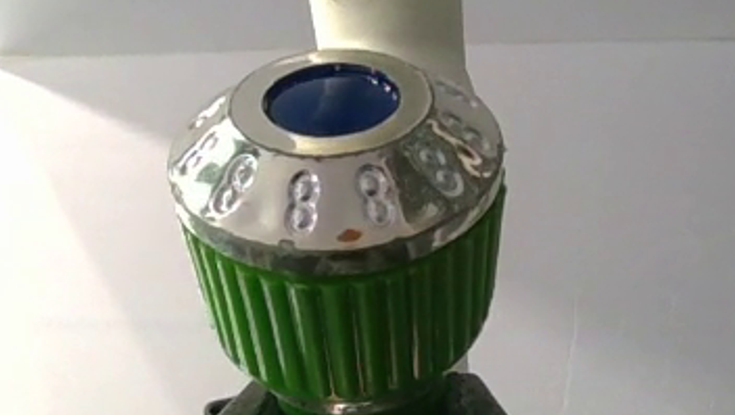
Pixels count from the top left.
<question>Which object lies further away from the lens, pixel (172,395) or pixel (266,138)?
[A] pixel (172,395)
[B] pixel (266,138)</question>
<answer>[A] pixel (172,395)</answer>
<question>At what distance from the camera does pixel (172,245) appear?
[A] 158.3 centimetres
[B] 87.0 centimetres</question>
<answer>[B] 87.0 centimetres</answer>
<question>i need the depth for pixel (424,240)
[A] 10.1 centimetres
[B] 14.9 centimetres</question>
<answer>[A] 10.1 centimetres</answer>
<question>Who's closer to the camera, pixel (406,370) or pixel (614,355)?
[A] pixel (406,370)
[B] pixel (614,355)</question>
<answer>[A] pixel (406,370)</answer>
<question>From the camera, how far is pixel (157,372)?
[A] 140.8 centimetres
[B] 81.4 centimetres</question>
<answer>[B] 81.4 centimetres</answer>
